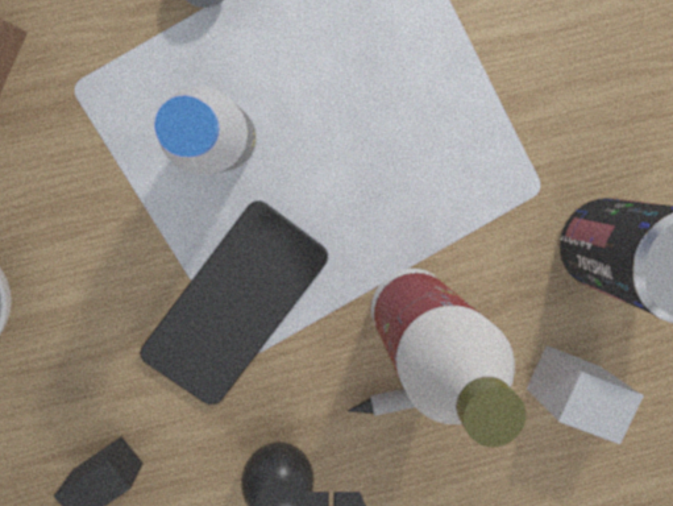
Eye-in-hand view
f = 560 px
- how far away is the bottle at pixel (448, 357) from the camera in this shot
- Roughly 297 millimeters from the viewpoint.
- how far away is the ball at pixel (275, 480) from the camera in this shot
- Roughly 417 millimeters from the viewpoint.
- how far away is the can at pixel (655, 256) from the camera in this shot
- Roughly 348 millimeters from the viewpoint.
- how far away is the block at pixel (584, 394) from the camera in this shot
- Roughly 417 millimeters from the viewpoint.
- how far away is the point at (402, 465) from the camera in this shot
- Roughly 480 millimeters from the viewpoint.
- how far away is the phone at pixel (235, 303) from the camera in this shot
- Roughly 438 millimeters from the viewpoint.
